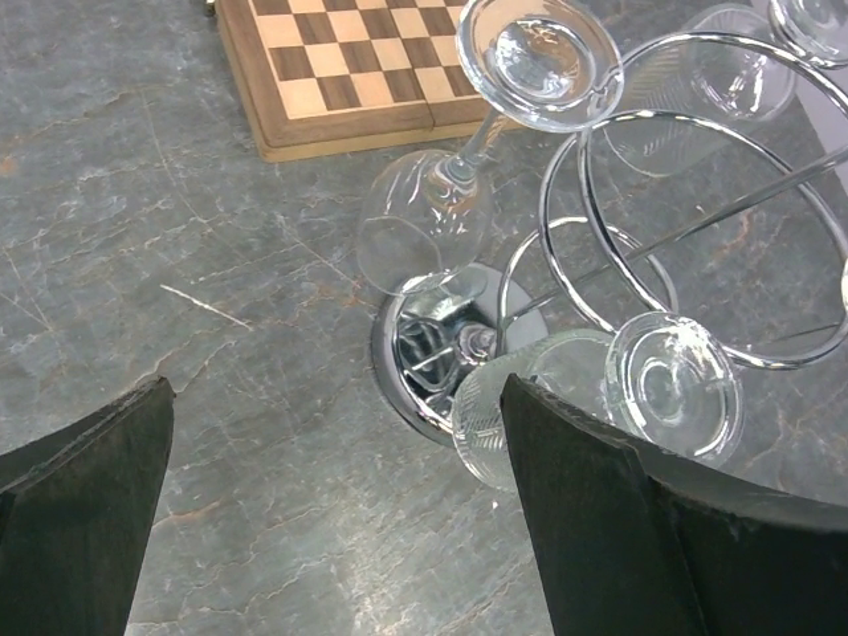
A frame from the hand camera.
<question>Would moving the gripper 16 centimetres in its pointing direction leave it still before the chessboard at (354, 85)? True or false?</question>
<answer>True.</answer>
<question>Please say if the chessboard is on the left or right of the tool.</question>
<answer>Right.</answer>
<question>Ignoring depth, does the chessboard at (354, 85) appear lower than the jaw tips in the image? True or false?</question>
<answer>False.</answer>
